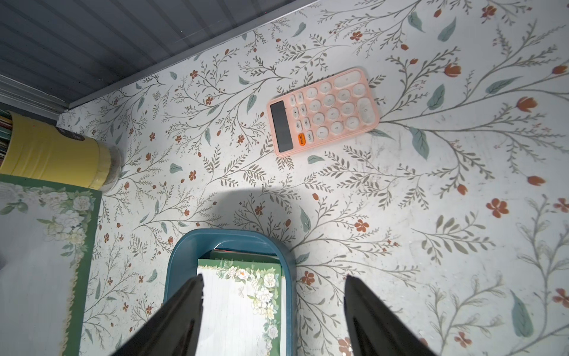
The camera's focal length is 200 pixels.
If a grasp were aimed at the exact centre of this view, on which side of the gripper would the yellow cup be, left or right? Left.
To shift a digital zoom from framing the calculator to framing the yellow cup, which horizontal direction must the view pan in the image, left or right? Left.
